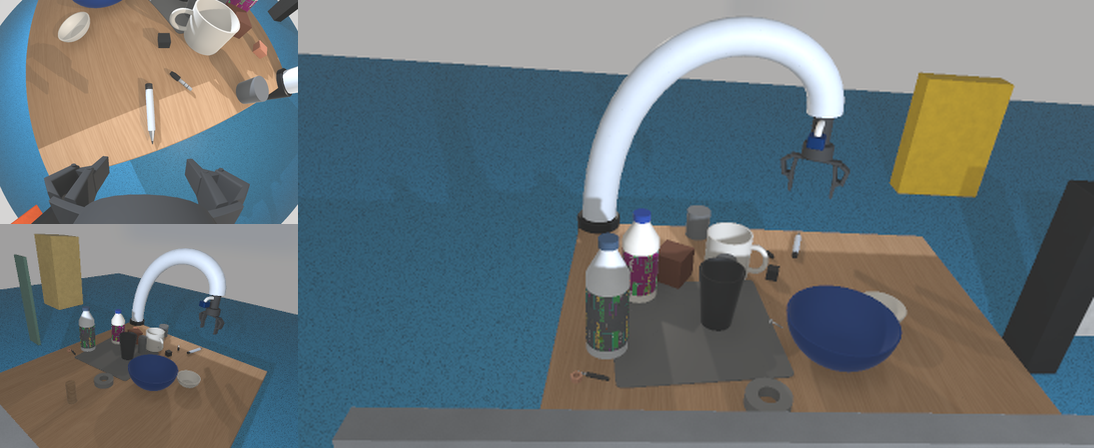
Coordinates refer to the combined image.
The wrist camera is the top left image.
[request] fingers to the plug how far
(Unit: centimeters) Tell me briefly.
[reply] 16 centimeters in a straight line.
[request] What move in the plane perpendicular to the gripper's axis makes the tool tip face the mug at 204,31 head-on in centimeters? Answer in a sentence.
[reply] Move 9 centimeters right and 19 centimeters up to align with the mug at 204,31.
[request] If the hand keeps moving straight where it points, how far until the fingertips are level with the marker in centimeters? Tell me briefly.
[reply] Roughly 9 centimeters ahead of the tips.
[request] Could you tell me how far to the left or right the cube at 259,49 is from the fingers in centimeters? Answer in a sentence.
[reply] My estimate is 28 centimeters right.
